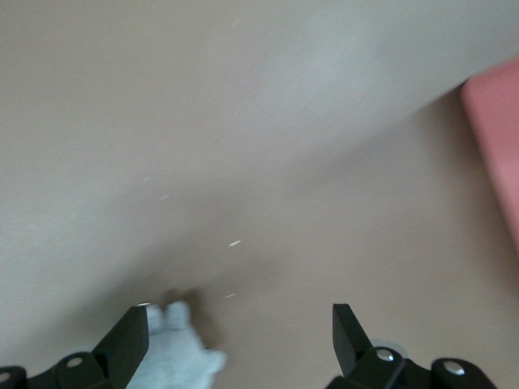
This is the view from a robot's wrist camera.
Question: How far do the fingertips need to slide left or right to match up with the light-blue plush toy?
A: 5.8 cm to the left B: 5.8 cm to the right
Answer: A

Question: Determine if the end effector, advanced 20 cm along its pointing direction, would still be short of the light-blue plush toy.
A: No B: Yes
Answer: A

